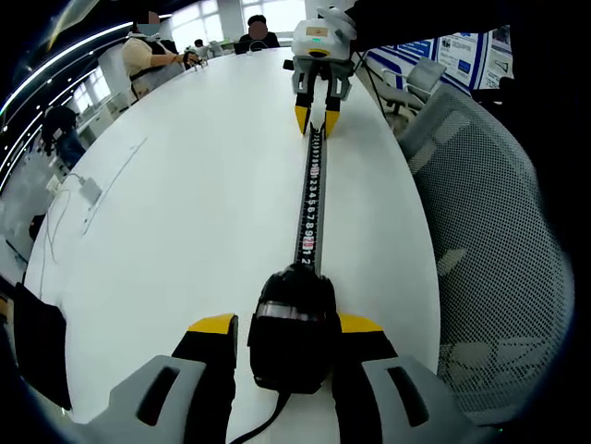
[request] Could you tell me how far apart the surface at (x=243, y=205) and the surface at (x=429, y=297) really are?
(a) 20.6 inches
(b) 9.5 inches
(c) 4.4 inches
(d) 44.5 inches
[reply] (b)
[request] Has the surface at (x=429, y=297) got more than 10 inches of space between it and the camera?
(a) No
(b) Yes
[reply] (a)
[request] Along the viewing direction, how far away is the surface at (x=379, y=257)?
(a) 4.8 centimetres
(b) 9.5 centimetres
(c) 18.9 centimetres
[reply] (c)
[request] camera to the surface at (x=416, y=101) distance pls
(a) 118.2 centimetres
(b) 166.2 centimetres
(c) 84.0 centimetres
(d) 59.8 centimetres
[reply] (a)
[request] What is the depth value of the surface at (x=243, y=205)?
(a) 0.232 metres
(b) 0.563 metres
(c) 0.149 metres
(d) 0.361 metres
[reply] (a)
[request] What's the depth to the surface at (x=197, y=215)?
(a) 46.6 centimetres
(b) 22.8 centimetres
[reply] (b)
